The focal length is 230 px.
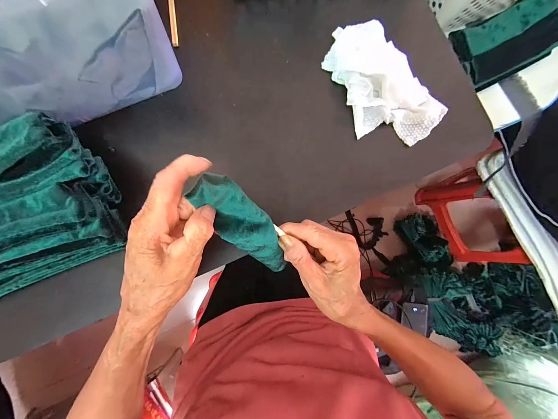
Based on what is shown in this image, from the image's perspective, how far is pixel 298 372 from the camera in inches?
11.51

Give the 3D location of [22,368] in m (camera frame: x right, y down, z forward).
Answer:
(-1.026, 0.636, 0.936)

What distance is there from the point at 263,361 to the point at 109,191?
28.3cm

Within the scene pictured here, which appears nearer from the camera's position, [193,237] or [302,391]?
[193,237]

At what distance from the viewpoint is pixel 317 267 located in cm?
23.2

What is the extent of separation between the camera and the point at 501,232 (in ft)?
3.286

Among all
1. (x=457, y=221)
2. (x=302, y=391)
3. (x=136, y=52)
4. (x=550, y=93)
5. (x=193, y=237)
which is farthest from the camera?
(x=457, y=221)

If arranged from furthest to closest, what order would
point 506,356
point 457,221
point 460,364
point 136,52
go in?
1. point 457,221
2. point 506,356
3. point 460,364
4. point 136,52

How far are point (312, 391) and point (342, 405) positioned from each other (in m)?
0.034

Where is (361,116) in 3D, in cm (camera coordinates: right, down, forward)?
(9.9, -11.1, 28.1)

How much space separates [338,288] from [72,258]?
0.276 meters

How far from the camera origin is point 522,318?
34.00 inches

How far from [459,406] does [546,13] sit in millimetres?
593

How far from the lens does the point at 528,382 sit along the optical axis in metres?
0.809

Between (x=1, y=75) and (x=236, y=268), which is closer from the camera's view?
(x=1, y=75)

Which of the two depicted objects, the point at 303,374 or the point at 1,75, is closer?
the point at 1,75

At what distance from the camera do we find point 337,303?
8.86 inches

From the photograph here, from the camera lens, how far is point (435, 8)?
0.380 m

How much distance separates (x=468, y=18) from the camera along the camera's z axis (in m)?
0.397

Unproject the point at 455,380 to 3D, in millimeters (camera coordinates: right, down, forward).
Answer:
(204, 198, 271)

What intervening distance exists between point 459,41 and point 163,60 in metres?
0.436

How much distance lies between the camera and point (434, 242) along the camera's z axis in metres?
0.892

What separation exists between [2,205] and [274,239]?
0.817 ft
